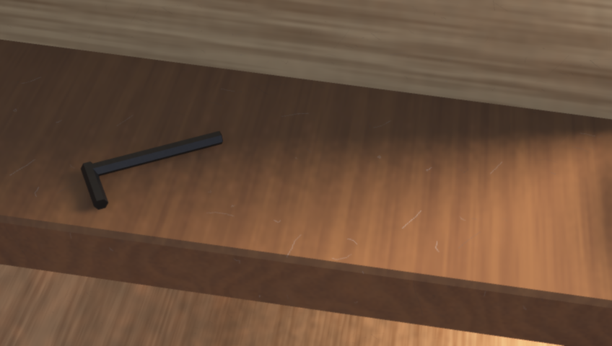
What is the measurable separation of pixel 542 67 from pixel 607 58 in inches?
1.02

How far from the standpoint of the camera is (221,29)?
1.311ft

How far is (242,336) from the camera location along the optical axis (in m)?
1.199

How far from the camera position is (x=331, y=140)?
1.255 ft

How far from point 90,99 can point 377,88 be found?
0.125 m

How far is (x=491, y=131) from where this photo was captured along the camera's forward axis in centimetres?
38.9

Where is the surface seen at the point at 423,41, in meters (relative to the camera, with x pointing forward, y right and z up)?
(0.386, 0.049, 0.055)

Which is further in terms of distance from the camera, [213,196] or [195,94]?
[195,94]

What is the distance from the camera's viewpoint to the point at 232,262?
0.343 metres

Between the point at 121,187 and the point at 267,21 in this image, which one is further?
the point at 267,21

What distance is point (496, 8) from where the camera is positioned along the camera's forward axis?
1.208 ft

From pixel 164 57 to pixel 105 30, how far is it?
1.13 inches

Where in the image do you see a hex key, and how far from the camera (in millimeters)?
[138, 160], 366 millimeters

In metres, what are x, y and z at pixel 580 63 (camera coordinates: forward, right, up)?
(0.379, 0.113, 0.045)

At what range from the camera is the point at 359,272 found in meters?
0.336

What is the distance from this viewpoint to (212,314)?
122.2 centimetres

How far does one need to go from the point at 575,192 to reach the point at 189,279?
155mm
